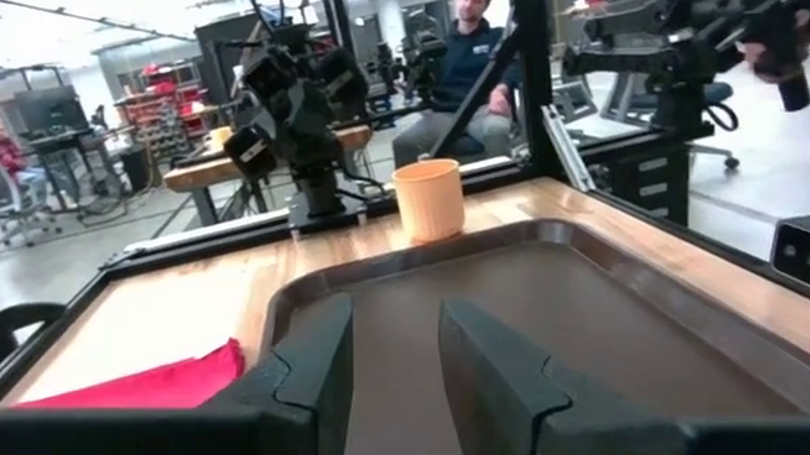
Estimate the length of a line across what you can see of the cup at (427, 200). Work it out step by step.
Physical span ≈ 8.0 cm
Opposite edges: (399, 206), (461, 194)
Span in pixels = √((461 - 399)² + (206 - 194)²) = 63 px
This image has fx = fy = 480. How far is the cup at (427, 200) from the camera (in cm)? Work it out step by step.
Depth = focal length × physical span / span in pixels = 480 × 8.0 / 63 = 61.0 cm
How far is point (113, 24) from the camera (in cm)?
470.3
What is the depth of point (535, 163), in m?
0.758
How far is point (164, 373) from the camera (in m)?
0.441
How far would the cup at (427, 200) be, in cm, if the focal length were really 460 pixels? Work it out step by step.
Depth = focal length × physical span / span in pixels = 460 × 8.0 / 63 = 58.4 cm
